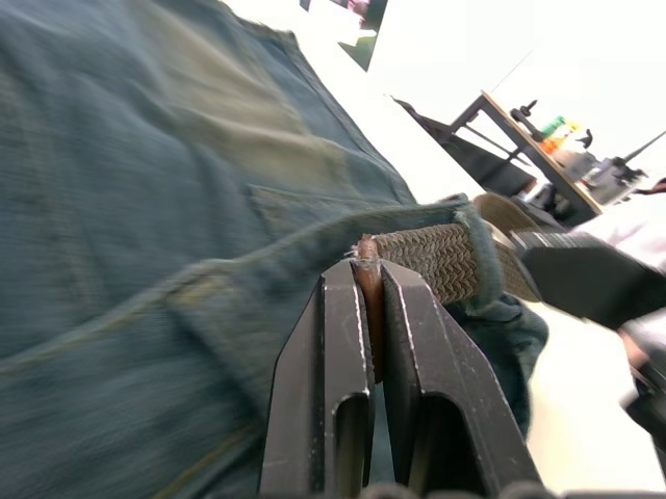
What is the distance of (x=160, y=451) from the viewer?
0.305ft

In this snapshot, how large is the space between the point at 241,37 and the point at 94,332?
1.032ft

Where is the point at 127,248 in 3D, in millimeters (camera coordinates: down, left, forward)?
(2, 64, 129)

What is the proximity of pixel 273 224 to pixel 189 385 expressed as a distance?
0.322 feet

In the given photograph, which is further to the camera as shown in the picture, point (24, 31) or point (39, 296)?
point (24, 31)

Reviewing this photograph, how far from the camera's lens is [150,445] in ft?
0.303

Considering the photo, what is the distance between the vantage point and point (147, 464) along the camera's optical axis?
9.0cm

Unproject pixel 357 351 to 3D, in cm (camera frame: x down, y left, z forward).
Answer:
(1.7, -0.4, 6.5)

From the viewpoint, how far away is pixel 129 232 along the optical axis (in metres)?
0.135

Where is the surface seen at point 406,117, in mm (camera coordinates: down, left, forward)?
(-173, -105, 562)

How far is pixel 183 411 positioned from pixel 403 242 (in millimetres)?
82

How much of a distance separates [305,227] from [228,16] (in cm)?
25.0

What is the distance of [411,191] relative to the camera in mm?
377

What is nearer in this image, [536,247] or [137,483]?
[137,483]

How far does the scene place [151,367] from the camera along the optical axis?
0.337ft

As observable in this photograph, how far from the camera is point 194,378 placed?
0.106m

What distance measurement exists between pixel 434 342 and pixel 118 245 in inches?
4.13

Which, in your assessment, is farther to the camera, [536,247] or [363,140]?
[363,140]

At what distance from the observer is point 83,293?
0.110 meters

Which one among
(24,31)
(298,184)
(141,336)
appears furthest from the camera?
(298,184)

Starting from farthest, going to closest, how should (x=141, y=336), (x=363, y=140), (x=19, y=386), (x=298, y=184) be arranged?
(x=363, y=140) → (x=298, y=184) → (x=141, y=336) → (x=19, y=386)

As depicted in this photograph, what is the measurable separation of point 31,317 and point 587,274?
0.176 metres

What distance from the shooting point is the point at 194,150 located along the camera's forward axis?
188 millimetres
